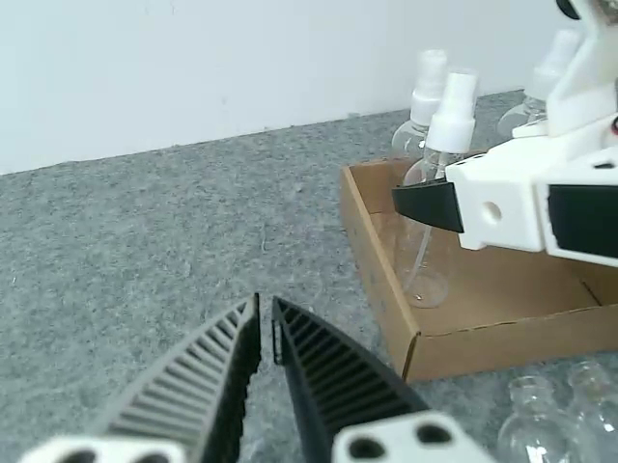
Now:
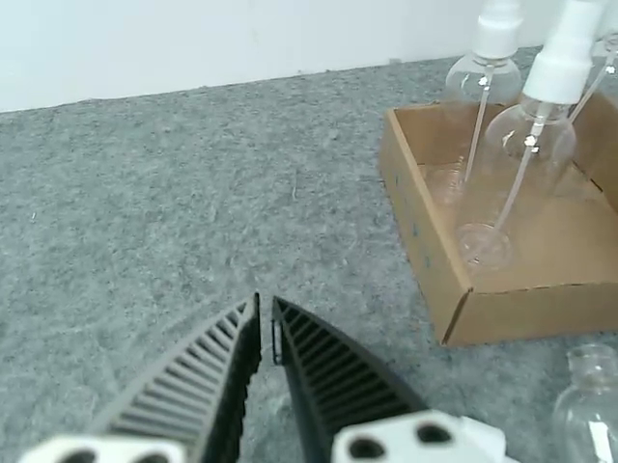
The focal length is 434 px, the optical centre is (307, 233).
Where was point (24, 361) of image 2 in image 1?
[8, 425]
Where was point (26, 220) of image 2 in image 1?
[7, 284]
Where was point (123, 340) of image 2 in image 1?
[104, 398]
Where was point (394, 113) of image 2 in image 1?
[349, 169]
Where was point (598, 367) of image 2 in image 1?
[534, 397]
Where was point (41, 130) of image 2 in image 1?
[19, 194]
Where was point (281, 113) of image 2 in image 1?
[250, 168]
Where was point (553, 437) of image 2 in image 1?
out of view
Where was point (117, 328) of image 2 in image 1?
[98, 386]
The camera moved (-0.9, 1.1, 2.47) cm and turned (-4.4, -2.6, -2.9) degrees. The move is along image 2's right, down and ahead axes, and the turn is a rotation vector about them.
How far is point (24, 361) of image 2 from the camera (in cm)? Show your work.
Same point in image 1: (8, 425)
Lens distortion: small
With the camera's turn undone = (8, 425) rotated by (4.4, 2.6, 2.9) degrees = (36, 368)
Disparity in x = 36 − 24 = 12 px
Pixels from centre = 36 − 307 = -271 px
Depth = (focal length × move right − pixels from centre × move ahead) ÷ disparity = (434 × (-0.9) − (-271) × 2.47) ÷ 12 = (-390.6 − (-669.37)) ÷ 12 = 278.77 ÷ 12 = 23.2 cm
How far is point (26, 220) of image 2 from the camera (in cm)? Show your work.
Same point in image 1: (7, 284)
Lens distortion: small
With the camera's turn undone = (7, 284) rotated by (4.4, 2.6, 2.9) degrees = (35, 235)
Disparity in y = 235 − 220 = 15 px
Pixels from centre = 235 − 233 = 2 px
Depth = (focal length × move down − pixels from centre × move ahead) ÷ disparity = (434 × 1.1 − 2 × 2.47) ÷ 15 = (477.4 − 4.94) ÷ 15 = 472.46 ÷ 15 = 31.5 cm
